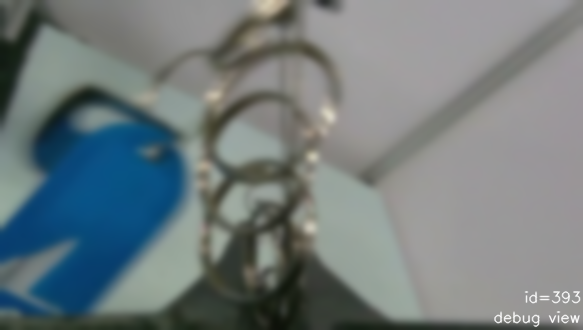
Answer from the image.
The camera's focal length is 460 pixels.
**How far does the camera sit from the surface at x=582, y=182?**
696 millimeters

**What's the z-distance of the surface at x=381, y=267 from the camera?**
808 millimeters

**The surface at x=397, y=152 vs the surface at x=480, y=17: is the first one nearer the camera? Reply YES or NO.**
NO

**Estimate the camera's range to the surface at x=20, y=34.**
578 millimeters

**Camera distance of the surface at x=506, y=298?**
715 millimeters

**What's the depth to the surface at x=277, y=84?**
842 millimeters

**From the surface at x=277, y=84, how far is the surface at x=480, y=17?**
364 millimeters

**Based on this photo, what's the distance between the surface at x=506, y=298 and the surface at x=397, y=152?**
378 millimeters

